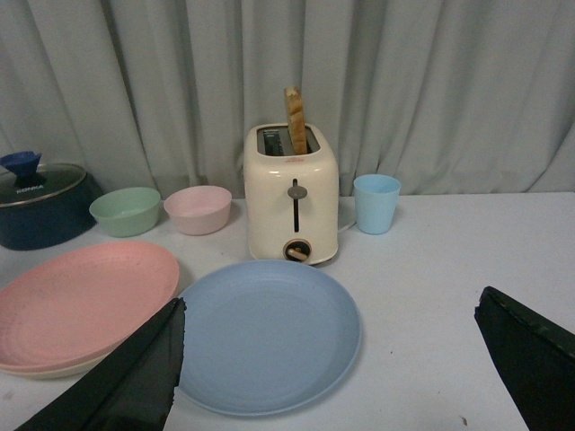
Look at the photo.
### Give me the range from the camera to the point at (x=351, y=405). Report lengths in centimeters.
34.5 cm

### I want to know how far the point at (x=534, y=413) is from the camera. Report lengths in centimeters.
8.1 cm

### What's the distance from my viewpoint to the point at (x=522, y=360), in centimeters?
8.3 cm

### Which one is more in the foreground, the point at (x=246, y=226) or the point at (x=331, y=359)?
the point at (x=331, y=359)

